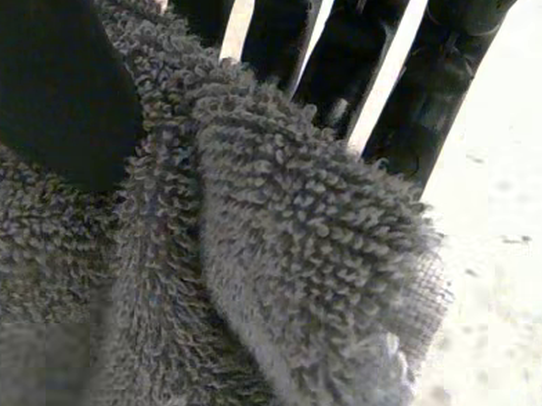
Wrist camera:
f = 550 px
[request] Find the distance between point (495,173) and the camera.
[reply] About 23.0 in from the camera.
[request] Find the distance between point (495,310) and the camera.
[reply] About 20.8 in from the camera.
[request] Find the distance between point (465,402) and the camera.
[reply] About 19.6 in from the camera.
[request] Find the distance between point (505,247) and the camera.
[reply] About 21.7 in from the camera.
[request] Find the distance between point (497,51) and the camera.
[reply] About 25.4 in from the camera.
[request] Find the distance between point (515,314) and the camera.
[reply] About 20.6 in from the camera.
